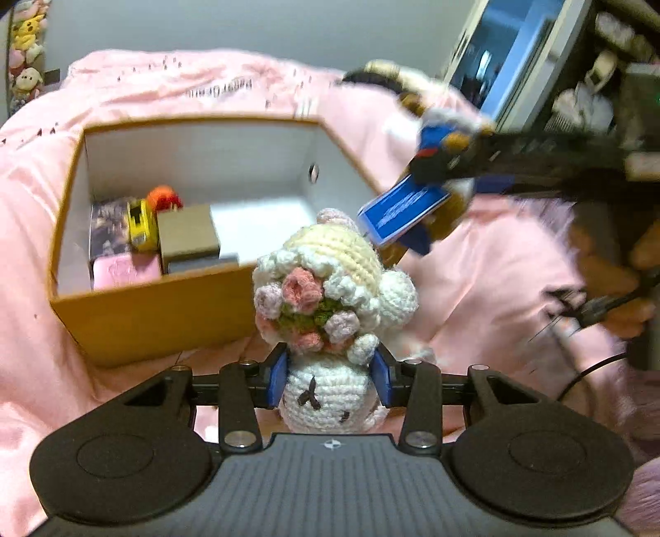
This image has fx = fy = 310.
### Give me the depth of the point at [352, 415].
0.126 m

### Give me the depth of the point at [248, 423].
0.065 m

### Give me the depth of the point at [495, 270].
0.303 m

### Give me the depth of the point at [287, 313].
0.125 m

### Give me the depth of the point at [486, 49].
2.707 m

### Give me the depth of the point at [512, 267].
0.294 m

